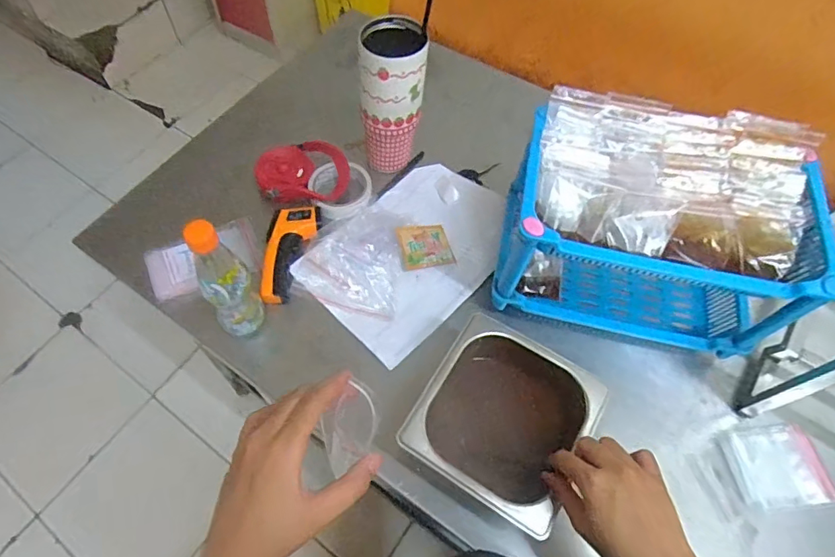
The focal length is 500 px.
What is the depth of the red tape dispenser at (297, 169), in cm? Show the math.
Edges: (253, 172), (350, 170)
Physical span ≈ 15.0 cm
Span in pixels = √((350 - 253)² + (172 - 170)²) = 97 px
Depth = focal length · physical span / span in pixels = 500 · 15.0 / 97 = 77.3 cm
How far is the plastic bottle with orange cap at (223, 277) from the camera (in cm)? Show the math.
Edges: (188, 222), (255, 332)
Physical span ≈ 15.0 cm
Span in pixels = √((255 - 188)² + (332 - 222)²) = 129 px
Depth = focal length · physical span / span in pixels = 500 · 15.0 / 129 = 58.1 cm
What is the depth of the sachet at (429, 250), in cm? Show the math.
Edges: (400, 250), (448, 241)
Physical span ≈ 7.1 cm
Span in pixels = √((448 - 400)² + (250 - 241)²) = 49 px
Depth = focal length · physical span / span in pixels = 500 · 7.1 / 49 = 72.4 cm
